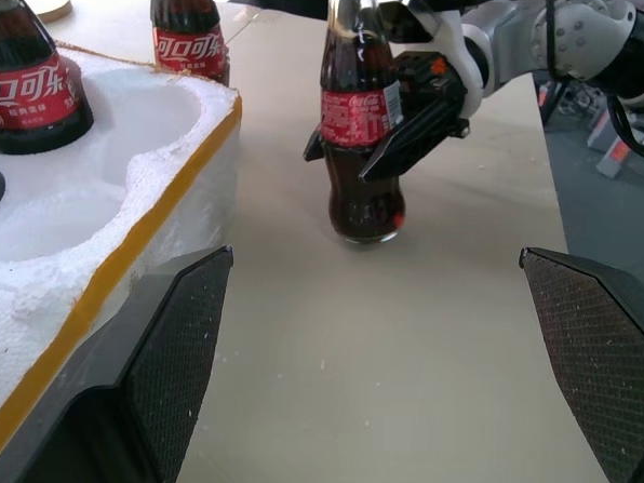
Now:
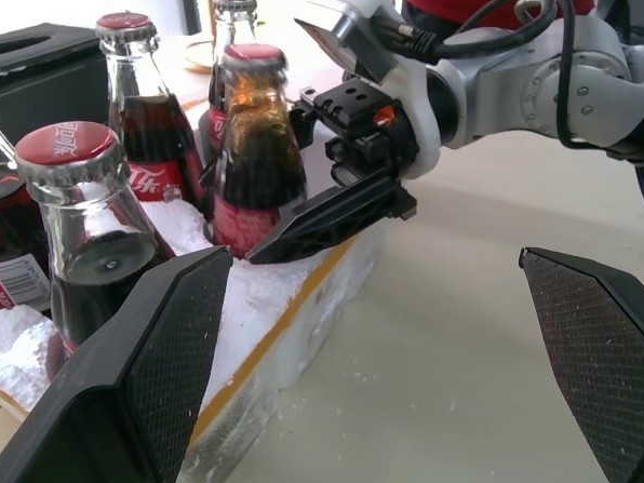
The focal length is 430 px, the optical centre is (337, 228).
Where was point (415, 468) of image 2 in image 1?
[289, 441]
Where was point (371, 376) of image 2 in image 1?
[233, 354]
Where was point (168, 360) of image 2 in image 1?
on the gripper
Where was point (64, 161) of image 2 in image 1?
out of view
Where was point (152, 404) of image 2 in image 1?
on the gripper
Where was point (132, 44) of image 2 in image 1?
out of view
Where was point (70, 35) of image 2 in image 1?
out of view
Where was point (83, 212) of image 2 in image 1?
out of view
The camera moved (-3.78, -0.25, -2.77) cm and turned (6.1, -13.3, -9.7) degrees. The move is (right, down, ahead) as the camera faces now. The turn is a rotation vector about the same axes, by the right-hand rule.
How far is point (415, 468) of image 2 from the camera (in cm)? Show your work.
Same point in image 1: (289, 441)
Lens distortion: small
Without the rotation = (289, 441) rotated by (-6.1, 13.3, 9.7) degrees = (348, 496)
Disparity in x = 348 - 415 = -67 px
Pixels from centre = 348 - 337 = 11 px
Depth = (focal length × move right - pixels from centre × move ahead) / disparity = (430 × (-3.78) - 11 × (-2.77)) / (-67) = (-1625.4 - (-30.47)) / (-67) = -1594.93 / (-67) = 23.8 cm
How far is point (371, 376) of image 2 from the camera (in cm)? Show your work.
Same point in image 1: (233, 354)
Lens distortion: small
Without the rotation = (233, 354) rotated by (-6.1, 13.3, 9.7) degrees = (309, 389)
Disparity in x = 309 - 371 = -62 px
Pixels from centre = 309 - 337 = -28 px
Depth = (focal length × move right - pixels from centre × move ahead) / disparity = (430 × (-3.78) - (-28) × (-2.77)) / (-62) = (-1625.4 - 77.56) / (-62) = -1702.96 / (-62) = 27.5 cm
